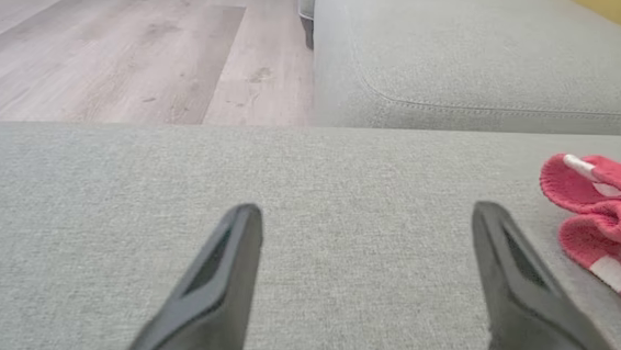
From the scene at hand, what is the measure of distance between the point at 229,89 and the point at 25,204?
1183mm

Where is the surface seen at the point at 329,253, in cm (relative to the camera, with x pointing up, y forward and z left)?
(-3.9, 26.6, -1.0)

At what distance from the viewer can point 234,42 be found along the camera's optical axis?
183.3 cm

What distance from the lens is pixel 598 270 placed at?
25.5 centimetres

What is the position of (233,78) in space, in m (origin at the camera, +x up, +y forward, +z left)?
(0.271, 1.534, 0.213)

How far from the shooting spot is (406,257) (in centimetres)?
26.4

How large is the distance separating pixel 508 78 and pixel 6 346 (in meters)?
0.566

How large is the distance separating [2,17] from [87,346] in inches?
80.67

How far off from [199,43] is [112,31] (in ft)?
1.013

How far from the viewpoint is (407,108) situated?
59.2 centimetres

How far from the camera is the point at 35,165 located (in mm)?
343

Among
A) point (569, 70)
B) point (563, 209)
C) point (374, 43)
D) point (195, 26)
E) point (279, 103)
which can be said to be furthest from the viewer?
point (195, 26)

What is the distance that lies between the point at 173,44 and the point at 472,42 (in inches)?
50.28

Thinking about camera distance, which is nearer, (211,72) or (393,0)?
(393,0)

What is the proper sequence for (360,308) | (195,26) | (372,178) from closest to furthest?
(360,308) < (372,178) < (195,26)

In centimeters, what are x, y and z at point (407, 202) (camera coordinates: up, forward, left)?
(-1.6, 30.8, -5.6)

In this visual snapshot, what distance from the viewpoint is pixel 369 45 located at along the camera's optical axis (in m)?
0.728

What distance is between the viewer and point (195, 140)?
1.255ft

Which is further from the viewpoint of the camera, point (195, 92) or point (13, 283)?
point (195, 92)

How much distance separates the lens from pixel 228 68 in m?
1.596

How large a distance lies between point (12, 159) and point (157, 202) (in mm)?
111

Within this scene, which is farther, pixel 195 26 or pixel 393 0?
pixel 195 26

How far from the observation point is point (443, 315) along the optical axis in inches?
9.09
